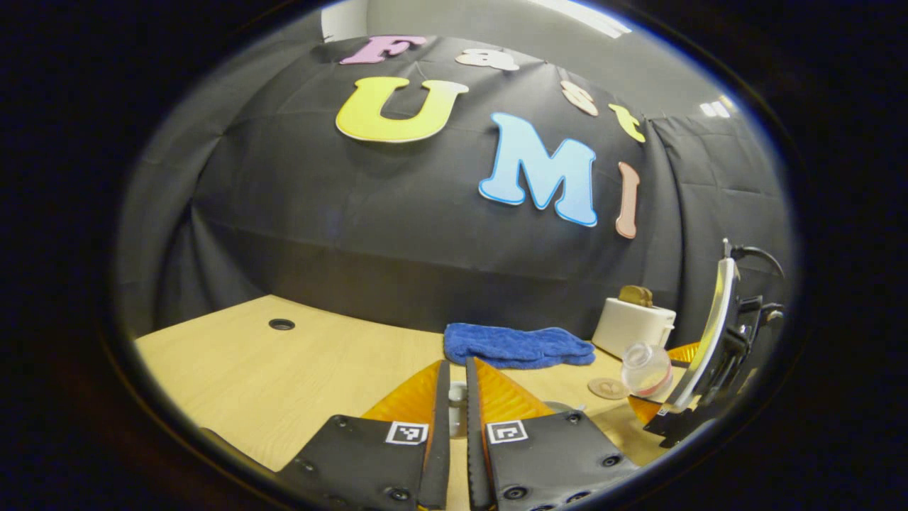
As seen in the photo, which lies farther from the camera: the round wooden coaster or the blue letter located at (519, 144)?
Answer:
the blue letter
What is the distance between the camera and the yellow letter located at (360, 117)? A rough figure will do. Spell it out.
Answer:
forty-four centimetres
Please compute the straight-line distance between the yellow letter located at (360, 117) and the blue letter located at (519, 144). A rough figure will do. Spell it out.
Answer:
forty-four centimetres
